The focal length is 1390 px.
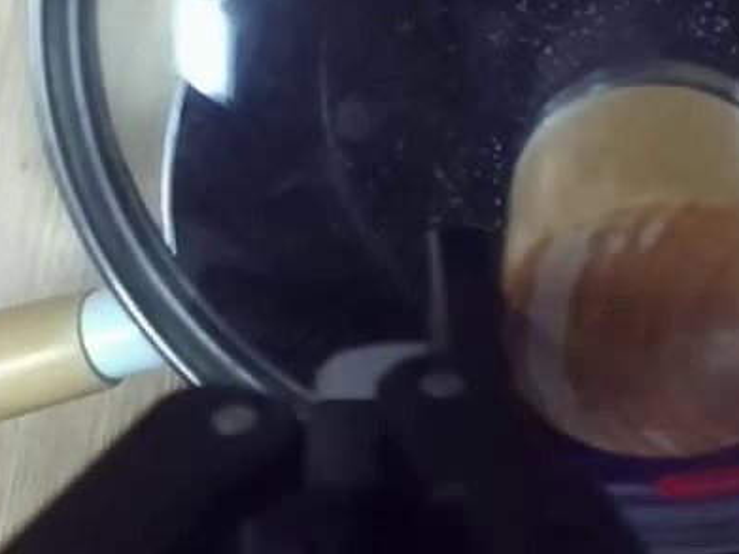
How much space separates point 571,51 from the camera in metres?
0.19

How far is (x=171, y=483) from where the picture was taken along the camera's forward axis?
0.11 meters

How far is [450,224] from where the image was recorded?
20.3 cm

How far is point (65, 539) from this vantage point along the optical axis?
10.6 cm

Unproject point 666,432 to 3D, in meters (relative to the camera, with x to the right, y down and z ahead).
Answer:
(0.034, 0.017, 0.159)

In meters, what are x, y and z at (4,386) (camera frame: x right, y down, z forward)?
(-0.077, 0.023, 0.298)

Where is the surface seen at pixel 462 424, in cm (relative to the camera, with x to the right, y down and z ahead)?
(0.8, 1.3, 12.1)

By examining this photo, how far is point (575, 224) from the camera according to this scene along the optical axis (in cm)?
15.1

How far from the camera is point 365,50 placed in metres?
0.20

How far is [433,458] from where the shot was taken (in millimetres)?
115

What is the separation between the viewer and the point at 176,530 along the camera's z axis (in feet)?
0.35

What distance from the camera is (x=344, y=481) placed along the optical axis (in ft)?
0.40

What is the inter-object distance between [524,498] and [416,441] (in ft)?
0.06
